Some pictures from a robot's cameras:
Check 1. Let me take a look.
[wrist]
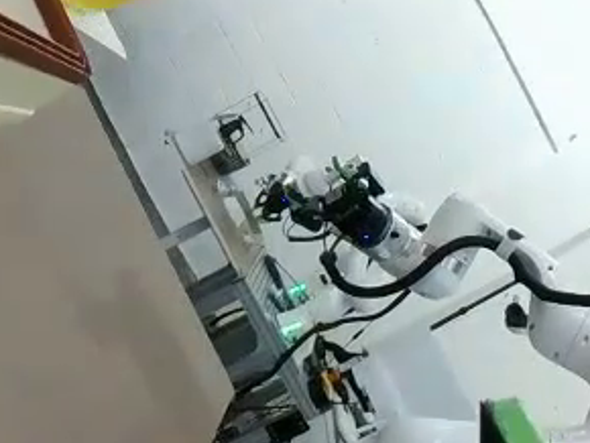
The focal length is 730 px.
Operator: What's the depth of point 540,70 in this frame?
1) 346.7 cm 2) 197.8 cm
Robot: 1
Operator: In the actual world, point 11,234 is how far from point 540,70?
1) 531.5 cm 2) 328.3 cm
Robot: 2
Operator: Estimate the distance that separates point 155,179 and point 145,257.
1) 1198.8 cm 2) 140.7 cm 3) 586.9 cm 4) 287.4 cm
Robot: 4
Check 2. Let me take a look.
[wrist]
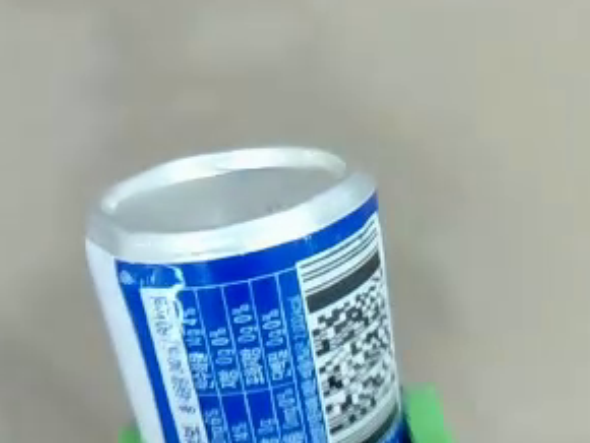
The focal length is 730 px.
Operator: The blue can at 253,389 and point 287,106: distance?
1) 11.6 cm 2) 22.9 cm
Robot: 1
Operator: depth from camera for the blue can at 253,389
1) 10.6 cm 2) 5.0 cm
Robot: 1
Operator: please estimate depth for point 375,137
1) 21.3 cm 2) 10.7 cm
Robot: 1
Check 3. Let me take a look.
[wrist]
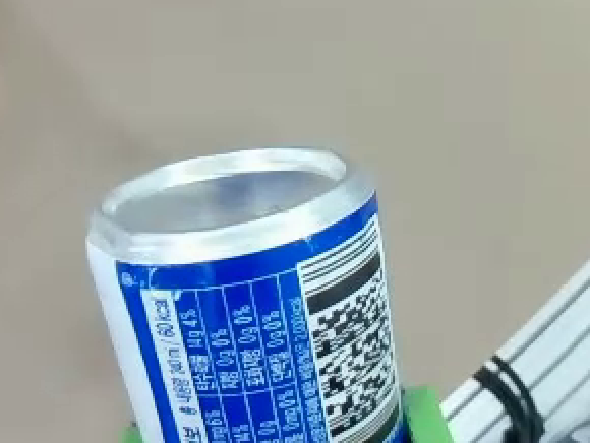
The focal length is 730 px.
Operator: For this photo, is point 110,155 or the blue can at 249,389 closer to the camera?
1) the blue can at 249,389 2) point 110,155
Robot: 1
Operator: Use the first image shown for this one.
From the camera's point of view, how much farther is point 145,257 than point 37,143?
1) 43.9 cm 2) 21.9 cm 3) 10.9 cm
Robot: 2
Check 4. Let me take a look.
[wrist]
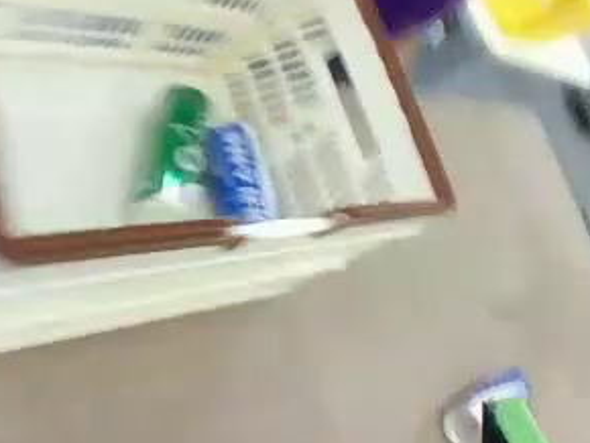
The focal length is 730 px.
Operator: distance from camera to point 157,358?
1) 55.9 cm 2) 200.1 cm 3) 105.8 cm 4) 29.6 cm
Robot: 1
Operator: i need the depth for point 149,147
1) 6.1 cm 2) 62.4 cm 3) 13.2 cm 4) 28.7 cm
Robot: 2
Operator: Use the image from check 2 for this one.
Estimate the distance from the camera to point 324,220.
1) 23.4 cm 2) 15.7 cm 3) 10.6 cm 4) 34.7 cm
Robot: 3
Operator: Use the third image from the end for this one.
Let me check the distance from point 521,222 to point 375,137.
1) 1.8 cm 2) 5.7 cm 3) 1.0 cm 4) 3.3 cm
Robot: 2
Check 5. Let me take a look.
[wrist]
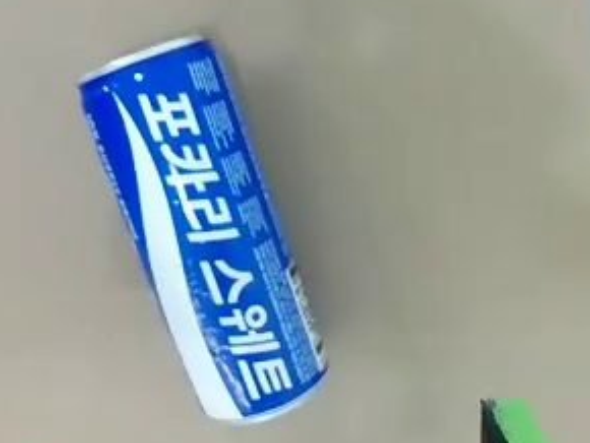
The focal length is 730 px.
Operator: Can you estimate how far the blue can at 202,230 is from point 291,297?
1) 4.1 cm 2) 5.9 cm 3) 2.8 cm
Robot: 1
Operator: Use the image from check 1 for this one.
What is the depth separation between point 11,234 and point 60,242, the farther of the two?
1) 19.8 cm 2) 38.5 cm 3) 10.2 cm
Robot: 3
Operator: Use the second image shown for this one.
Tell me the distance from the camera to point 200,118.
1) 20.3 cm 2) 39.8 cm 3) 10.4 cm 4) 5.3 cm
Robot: 1
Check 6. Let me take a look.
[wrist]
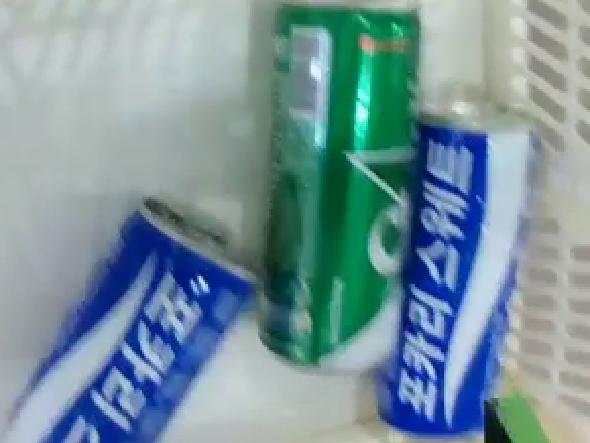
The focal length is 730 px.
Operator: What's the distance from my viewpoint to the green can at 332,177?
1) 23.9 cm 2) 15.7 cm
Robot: 1
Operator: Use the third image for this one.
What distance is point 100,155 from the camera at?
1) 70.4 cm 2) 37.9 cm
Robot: 2
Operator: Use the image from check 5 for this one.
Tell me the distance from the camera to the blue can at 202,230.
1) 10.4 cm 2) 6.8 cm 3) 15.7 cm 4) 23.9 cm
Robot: 4
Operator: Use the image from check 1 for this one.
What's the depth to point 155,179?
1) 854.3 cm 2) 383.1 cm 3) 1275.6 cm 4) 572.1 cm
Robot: 2
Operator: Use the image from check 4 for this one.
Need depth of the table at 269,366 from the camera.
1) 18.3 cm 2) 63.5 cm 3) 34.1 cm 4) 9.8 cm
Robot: 2
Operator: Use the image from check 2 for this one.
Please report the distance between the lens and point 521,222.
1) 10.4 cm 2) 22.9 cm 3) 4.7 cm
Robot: 2
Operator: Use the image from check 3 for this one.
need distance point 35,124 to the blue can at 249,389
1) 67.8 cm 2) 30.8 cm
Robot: 2
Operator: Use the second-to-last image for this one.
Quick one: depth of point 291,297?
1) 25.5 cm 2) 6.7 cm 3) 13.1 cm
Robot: 1
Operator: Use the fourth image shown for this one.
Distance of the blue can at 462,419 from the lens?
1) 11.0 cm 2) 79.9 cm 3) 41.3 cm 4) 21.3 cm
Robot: 2
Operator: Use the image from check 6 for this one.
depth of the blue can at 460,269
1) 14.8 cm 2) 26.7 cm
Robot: 2
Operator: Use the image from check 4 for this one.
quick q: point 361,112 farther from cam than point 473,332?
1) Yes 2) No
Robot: 2
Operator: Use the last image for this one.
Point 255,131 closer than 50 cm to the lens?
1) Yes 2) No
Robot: 1
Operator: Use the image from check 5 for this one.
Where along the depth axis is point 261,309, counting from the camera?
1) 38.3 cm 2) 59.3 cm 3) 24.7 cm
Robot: 3
